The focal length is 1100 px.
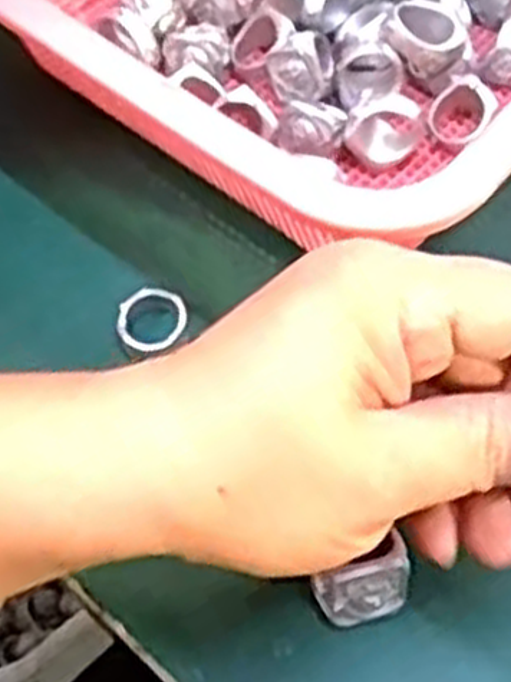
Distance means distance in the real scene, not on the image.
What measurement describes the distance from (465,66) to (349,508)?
21.0 centimetres

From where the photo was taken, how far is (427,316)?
23.7cm

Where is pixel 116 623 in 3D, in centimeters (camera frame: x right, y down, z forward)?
(-3.7, 7.5, 31.5)

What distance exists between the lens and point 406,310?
235mm

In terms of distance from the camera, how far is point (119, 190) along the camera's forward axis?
15.33 inches

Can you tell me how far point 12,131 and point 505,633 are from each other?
24.7 cm

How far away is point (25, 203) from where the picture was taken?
39.4 cm

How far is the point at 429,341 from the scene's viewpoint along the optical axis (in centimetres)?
24.2

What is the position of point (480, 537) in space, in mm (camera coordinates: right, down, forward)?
(54, 46, 267)

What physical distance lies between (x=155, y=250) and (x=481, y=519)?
16.1 centimetres

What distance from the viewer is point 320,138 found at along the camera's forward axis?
37.6cm

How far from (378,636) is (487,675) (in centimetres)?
3.0

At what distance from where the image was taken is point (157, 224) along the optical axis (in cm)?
38.3

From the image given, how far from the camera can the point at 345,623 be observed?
0.999 feet

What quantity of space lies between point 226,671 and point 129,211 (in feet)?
0.52

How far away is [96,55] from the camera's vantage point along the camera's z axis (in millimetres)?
309

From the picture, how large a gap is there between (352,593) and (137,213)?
0.510 ft

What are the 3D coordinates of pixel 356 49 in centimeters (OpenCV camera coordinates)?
(3.6, -10.5, 38.5)
